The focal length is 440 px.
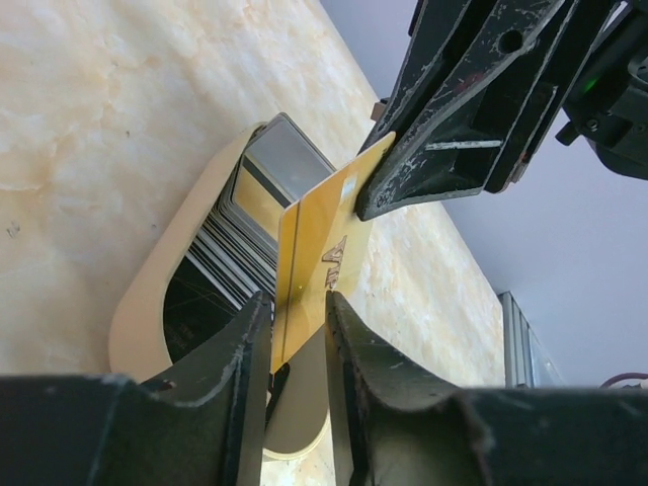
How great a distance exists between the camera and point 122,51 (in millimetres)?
249

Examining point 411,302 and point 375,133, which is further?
point 411,302

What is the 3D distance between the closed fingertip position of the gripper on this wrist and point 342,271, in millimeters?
33

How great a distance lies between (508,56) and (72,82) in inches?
7.87

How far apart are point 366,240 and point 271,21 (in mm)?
352

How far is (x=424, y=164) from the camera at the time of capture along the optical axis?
173 millimetres

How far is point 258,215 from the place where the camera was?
231mm

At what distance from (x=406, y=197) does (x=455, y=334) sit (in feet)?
1.200

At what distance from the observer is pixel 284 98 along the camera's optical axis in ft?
1.286

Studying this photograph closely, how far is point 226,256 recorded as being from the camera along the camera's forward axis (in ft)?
0.734

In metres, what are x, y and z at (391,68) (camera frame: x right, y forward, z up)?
(0.102, 0.678, 0.268)

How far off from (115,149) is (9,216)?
68 mm

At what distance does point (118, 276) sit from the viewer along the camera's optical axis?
0.191 m

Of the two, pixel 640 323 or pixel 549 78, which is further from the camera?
pixel 640 323

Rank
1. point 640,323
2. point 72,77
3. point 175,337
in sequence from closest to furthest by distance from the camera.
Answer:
point 175,337
point 72,77
point 640,323

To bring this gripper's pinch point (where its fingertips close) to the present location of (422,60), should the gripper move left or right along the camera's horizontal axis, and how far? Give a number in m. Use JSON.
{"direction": "right", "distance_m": 0.046}

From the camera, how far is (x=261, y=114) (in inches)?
13.75

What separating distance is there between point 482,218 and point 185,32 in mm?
580

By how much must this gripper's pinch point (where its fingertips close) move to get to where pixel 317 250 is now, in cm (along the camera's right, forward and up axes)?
(0.7, -0.3, 1.7)

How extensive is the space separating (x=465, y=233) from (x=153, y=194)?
636 mm

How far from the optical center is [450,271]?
57.6 cm

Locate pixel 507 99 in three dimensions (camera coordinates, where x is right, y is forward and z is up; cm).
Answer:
(7.5, 18.4, 5.9)

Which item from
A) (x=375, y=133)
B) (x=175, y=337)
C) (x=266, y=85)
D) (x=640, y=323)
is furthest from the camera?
(x=640, y=323)

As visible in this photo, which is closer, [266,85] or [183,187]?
[183,187]

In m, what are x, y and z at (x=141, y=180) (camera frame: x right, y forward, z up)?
(-0.096, 0.223, 0.033)

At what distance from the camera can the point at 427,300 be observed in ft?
1.563

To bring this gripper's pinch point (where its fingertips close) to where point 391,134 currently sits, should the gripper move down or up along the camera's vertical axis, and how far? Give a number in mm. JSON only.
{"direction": "up", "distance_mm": 57}
